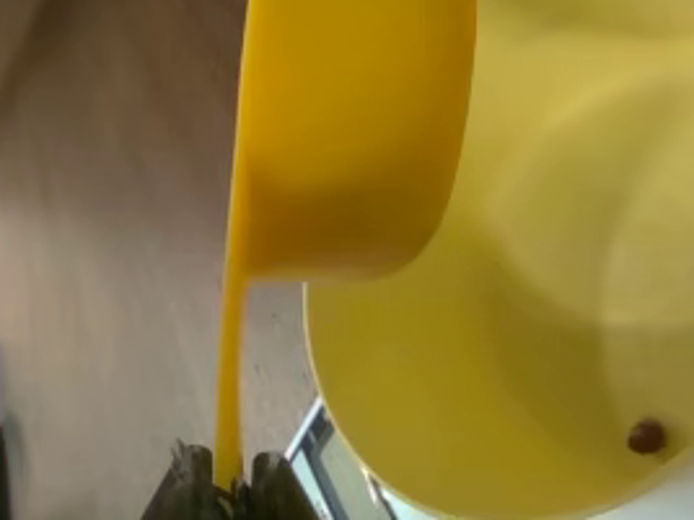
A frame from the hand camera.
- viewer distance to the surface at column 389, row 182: 11.0 cm.
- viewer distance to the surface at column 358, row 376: 19.3 cm.
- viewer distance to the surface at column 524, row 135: 21.7 cm.
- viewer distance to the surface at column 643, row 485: 13.3 cm.
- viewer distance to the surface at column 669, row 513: 17.7 cm.
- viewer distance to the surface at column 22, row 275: 64.9 cm.
